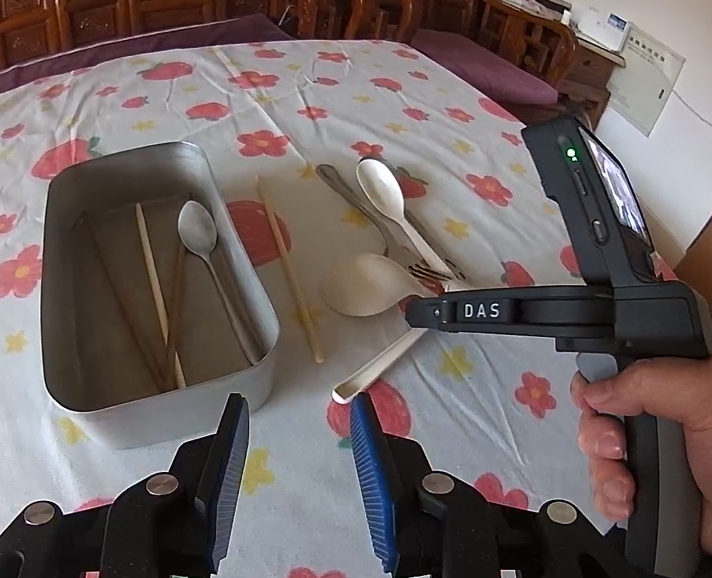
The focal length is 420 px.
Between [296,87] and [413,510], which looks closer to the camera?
[413,510]

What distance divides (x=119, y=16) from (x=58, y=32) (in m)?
0.191

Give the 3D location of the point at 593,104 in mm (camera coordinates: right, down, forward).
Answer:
(1068, -803, 1482)

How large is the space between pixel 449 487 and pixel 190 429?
16.4 centimetres

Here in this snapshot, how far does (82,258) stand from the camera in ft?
0.852

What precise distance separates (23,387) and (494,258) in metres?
0.371

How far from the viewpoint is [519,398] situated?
0.263 m

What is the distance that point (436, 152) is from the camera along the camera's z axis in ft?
1.483

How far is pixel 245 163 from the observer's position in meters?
0.370

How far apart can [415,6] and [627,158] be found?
4.359ft

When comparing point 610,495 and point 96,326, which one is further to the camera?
point 96,326

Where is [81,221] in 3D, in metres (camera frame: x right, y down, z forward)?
(-0.219, -0.057, 0.279)

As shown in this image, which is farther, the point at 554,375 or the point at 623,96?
the point at 623,96

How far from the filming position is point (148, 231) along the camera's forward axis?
28.9 cm

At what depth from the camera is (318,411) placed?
9.05 inches

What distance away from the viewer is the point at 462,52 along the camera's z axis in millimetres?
1117

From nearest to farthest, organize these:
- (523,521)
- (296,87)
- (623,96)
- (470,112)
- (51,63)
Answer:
(523,521)
(296,87)
(470,112)
(51,63)
(623,96)

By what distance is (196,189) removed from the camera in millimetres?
312

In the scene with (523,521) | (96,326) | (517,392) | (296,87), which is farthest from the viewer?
(296,87)

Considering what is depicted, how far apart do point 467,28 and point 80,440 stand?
1.773 m

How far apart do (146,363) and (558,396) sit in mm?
279

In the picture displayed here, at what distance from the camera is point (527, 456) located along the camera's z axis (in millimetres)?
236

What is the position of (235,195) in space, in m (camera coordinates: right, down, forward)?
(-0.101, -0.080, 0.337)
